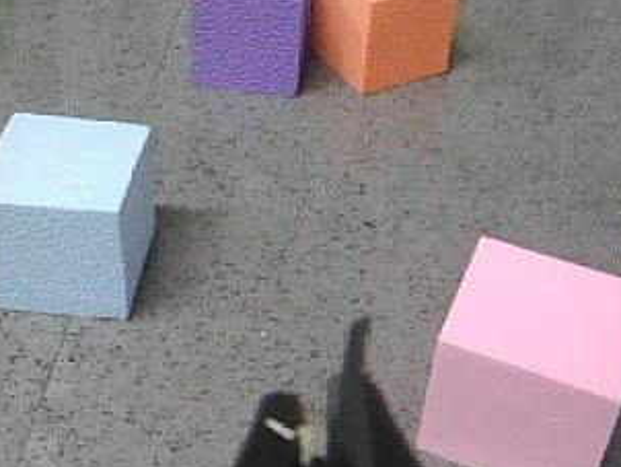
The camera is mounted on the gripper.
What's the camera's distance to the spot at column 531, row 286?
Depth: 36.4 cm.
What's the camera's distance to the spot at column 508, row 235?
Depth: 47.8 cm.
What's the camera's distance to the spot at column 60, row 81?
Depth: 55.8 cm.
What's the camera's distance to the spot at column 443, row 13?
Depth: 55.4 cm.
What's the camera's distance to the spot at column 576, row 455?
Depth: 35.0 cm.
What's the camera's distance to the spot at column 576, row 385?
Depth: 33.1 cm.
